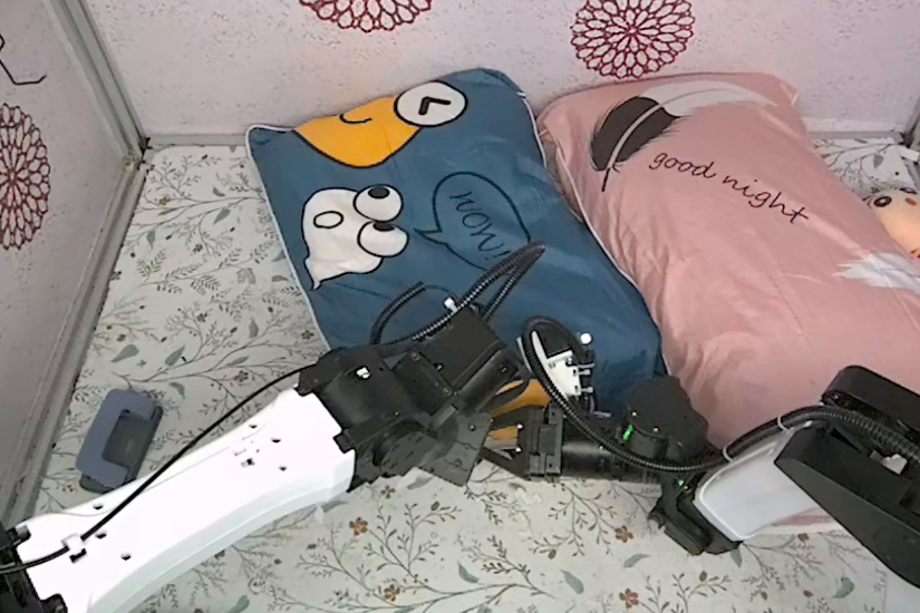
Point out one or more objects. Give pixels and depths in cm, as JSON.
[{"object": "blue cartoon pillow", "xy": [388, 213], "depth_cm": 106.7}, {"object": "pink good night pillow", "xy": [763, 273], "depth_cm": 91.2}]
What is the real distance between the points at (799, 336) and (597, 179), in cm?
31.5
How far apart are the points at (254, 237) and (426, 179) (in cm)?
26.2
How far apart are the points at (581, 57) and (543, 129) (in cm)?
11.9
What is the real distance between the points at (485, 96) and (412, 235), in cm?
26.4
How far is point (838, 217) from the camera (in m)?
0.96
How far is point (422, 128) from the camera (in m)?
1.11
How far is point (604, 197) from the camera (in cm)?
103.8
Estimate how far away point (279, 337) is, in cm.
102.9
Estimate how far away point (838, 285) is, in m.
0.90
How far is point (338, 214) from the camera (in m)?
1.04
